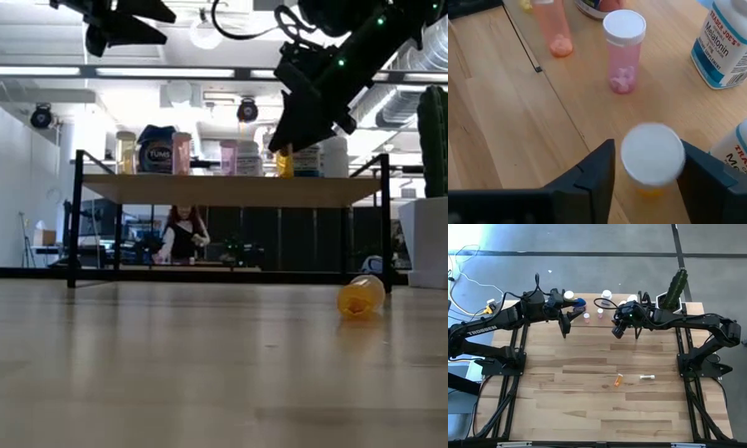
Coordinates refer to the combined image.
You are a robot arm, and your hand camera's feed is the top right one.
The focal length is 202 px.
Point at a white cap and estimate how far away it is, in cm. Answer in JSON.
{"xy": [651, 155], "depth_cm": 8.3}
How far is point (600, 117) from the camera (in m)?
0.158
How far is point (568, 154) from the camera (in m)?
0.291
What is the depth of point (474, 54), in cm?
37.1
